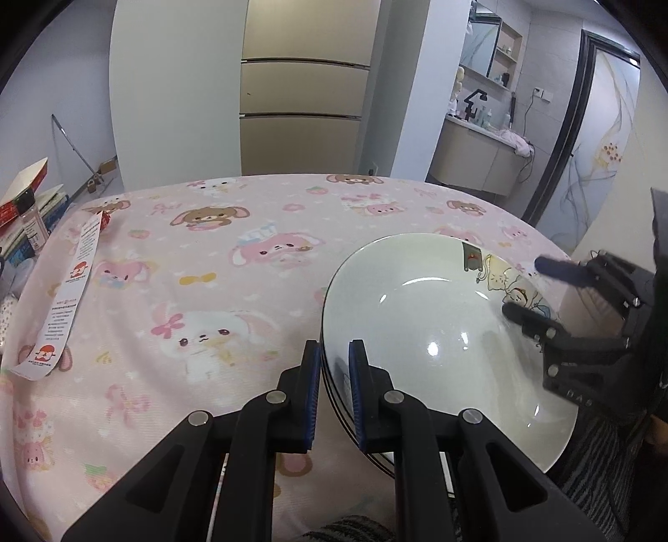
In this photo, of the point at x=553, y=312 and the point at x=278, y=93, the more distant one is the point at x=278, y=93.
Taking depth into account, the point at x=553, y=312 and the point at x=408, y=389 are 15.3 cm apart.
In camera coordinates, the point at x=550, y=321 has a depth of 12.7 cm.
